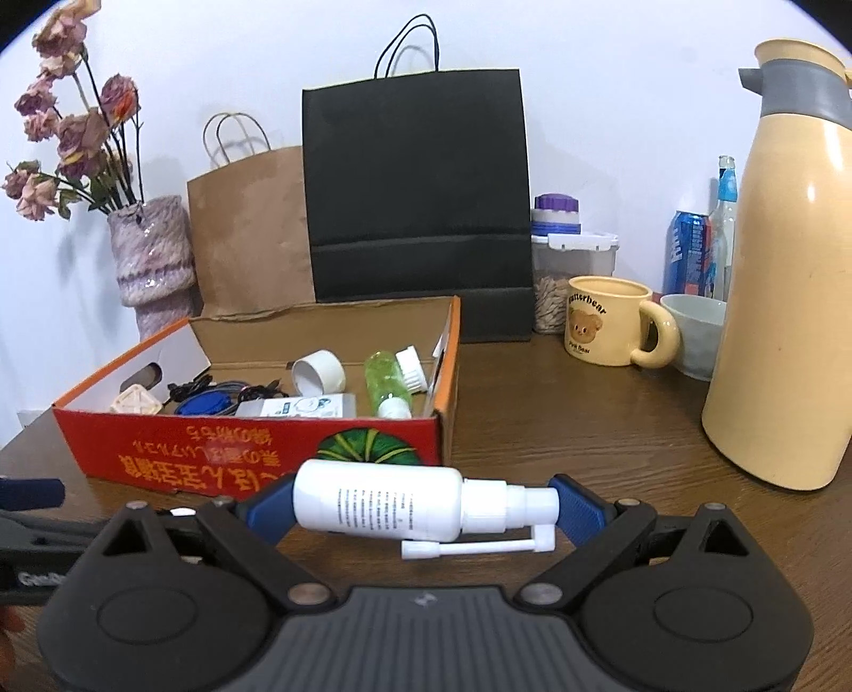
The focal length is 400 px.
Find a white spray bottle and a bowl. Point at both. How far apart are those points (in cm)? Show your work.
White spray bottle: at (378, 503), depth: about 12.1 cm
Bowl: at (695, 333), depth: about 31.4 cm
Offset across the image: about 28.5 cm
Depth offset = 31.4 - 12.1 = 19.3 cm
Straight-line distance = sqrt(offset across the image^2 + depth offset^2) = sqrt(28.5^2 + 19.3^2) = 34.4 cm
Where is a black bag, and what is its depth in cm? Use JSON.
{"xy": [418, 197], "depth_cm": 40.2}
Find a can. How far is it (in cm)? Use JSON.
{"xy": [687, 253], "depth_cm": 46.0}
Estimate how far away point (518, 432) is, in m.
0.292
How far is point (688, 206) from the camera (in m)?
0.475
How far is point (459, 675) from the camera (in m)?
0.039
